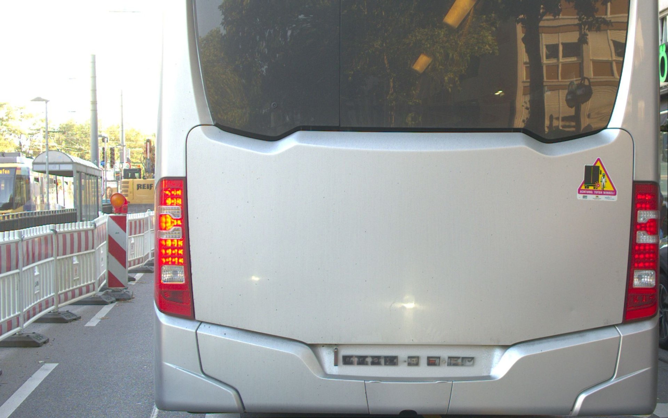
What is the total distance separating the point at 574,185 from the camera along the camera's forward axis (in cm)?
569

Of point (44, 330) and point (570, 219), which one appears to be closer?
point (570, 219)

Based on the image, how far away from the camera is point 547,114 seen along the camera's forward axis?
18.7 feet

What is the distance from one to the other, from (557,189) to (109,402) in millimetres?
4251

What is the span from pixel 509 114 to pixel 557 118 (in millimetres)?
235

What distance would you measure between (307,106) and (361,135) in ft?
0.95

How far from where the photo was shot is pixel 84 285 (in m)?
14.9

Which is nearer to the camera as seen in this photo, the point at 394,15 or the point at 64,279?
the point at 394,15

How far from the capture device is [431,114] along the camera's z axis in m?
5.74

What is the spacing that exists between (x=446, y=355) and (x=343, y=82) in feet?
4.53

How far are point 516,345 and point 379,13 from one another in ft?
5.61

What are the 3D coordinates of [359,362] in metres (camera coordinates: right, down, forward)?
(0.14, 0.75, 5.76)

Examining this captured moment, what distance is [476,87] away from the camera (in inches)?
222

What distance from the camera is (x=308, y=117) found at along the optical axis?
5.70 m

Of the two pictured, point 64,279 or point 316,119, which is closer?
point 316,119

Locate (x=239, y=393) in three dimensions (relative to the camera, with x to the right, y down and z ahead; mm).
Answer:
(-441, 898, 5713)

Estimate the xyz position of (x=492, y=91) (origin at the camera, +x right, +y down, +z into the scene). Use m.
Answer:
(0.76, -0.53, 5.67)

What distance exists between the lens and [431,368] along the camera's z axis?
5.72 metres

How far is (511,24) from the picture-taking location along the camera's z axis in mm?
5637

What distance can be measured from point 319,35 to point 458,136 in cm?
82

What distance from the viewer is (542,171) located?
224 inches
